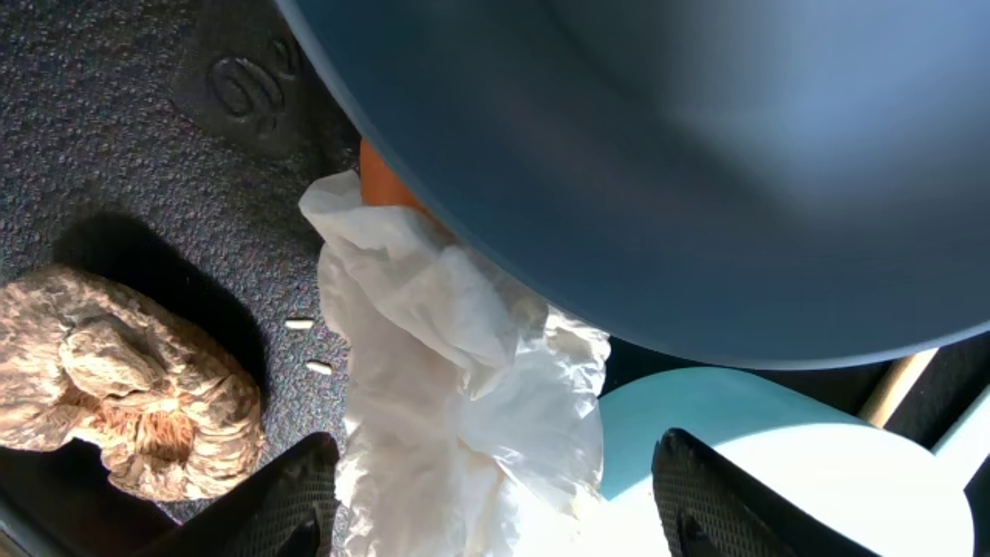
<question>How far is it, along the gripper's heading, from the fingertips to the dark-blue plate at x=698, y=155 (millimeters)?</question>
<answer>~53 mm</answer>
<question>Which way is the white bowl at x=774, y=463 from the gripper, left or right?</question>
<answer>right</answer>
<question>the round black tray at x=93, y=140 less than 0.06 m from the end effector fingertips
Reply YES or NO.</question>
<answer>NO</answer>
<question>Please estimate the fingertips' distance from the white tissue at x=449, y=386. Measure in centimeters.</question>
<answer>~2.5 cm</answer>
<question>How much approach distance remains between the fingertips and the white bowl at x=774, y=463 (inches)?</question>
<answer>~0.3 in</answer>
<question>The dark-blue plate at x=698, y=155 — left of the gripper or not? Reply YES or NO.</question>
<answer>NO</answer>
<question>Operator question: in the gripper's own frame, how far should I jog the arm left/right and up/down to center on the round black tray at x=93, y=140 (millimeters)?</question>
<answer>85 mm left and 52 mm up</answer>
